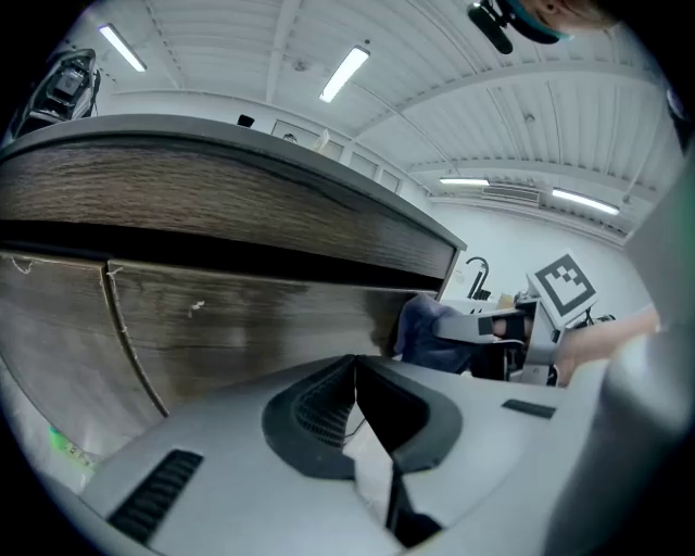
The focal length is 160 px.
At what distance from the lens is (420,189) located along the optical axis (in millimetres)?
4366

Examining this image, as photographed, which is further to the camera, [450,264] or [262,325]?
[450,264]

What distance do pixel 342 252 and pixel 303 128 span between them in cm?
410.9

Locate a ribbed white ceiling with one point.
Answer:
[272, 42]

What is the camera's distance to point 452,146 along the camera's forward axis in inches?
90.88

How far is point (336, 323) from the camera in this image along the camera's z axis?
0.526 feet

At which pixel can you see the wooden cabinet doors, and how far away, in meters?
(251,325), 0.116 meters

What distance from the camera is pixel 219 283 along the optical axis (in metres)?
0.094

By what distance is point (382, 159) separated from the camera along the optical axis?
3614mm

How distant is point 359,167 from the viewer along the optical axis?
3593mm

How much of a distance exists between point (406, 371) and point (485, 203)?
478.8cm

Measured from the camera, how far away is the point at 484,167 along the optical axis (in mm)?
2222

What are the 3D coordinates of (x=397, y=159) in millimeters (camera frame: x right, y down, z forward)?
(1221, -3051, 3607)

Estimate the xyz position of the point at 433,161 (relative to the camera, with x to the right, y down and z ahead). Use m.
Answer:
(1.942, -2.713, 3.118)

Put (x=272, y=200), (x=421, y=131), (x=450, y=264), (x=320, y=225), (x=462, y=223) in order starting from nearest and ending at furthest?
(x=272, y=200) → (x=320, y=225) → (x=450, y=264) → (x=421, y=131) → (x=462, y=223)

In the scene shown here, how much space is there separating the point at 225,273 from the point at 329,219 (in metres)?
0.081

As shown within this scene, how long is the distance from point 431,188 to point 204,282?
5.657m

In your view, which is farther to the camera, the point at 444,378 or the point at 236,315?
the point at 236,315

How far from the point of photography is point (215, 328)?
101 millimetres
